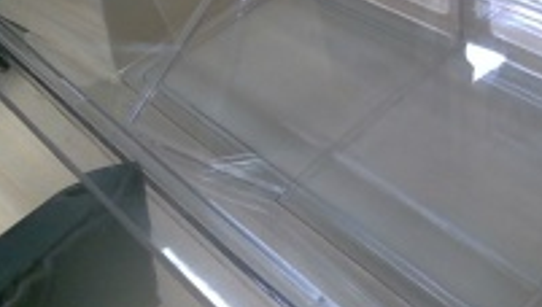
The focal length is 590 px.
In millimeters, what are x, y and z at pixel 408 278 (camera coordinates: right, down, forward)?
(49, 45, 204)

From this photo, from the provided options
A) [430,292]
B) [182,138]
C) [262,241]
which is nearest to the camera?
[430,292]

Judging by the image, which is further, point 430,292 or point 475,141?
point 475,141

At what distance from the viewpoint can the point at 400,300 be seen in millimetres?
199

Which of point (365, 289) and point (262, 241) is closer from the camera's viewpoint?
point (365, 289)

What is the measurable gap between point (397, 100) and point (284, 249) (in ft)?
0.280

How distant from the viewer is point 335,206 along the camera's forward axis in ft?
0.761

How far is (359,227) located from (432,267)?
0.033 meters

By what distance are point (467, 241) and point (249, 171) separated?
3.79 inches

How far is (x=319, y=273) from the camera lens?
0.215 metres

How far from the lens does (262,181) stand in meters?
0.248

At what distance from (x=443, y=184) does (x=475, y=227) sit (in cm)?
2.3

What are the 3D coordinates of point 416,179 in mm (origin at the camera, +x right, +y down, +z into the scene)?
(59, 10, 230)

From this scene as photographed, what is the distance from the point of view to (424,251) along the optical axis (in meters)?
0.209

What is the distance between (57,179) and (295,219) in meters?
0.120

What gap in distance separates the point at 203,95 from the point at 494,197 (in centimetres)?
14.7

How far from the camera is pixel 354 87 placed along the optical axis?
10.64 inches

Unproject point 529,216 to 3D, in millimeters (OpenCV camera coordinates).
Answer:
(96, 24, 205)

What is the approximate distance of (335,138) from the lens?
0.254 metres

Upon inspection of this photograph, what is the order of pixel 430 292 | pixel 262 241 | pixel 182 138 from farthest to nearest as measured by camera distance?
pixel 182 138, pixel 262 241, pixel 430 292

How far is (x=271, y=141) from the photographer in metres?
0.262

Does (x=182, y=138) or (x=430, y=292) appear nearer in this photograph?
(x=430, y=292)

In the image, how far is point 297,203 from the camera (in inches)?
9.36
